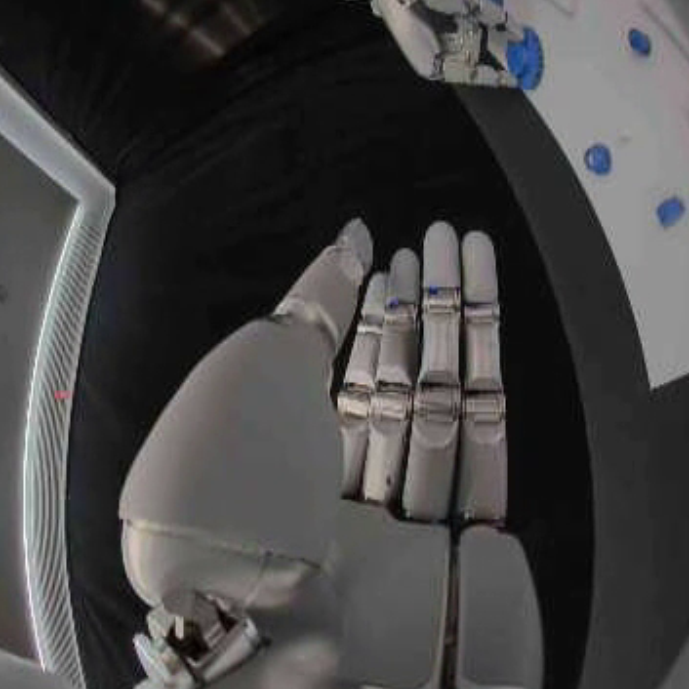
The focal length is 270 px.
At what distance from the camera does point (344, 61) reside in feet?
3.27

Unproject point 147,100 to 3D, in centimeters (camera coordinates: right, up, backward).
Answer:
(-103.7, 109.1, -95.8)

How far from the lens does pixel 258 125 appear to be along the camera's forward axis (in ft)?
3.24

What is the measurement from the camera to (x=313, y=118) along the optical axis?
912 millimetres

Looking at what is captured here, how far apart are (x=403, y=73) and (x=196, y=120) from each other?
3.820ft

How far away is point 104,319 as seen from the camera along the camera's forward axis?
0.88 m

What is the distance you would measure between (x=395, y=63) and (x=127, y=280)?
4.620ft

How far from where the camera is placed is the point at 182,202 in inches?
38.04

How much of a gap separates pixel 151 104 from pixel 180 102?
0.17m

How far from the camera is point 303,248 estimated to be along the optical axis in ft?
2.42

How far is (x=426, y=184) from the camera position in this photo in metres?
0.70

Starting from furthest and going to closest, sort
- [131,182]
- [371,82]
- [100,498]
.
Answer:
[131,182] → [371,82] → [100,498]

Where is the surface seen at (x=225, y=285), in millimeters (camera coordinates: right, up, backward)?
(-367, 148, -767)

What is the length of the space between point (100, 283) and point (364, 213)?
1.30 meters

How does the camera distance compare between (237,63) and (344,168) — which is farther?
(237,63)

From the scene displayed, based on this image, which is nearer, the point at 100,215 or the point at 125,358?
the point at 125,358

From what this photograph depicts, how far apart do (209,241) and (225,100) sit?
0.89 meters

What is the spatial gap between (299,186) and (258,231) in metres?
0.18

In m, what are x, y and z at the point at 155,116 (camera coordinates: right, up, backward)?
(-1.042, 1.064, -1.053)

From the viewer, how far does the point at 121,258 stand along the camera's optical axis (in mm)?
974

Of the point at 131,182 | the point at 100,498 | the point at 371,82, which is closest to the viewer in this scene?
the point at 100,498

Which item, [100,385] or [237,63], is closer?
[100,385]

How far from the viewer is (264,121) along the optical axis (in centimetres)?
98.6
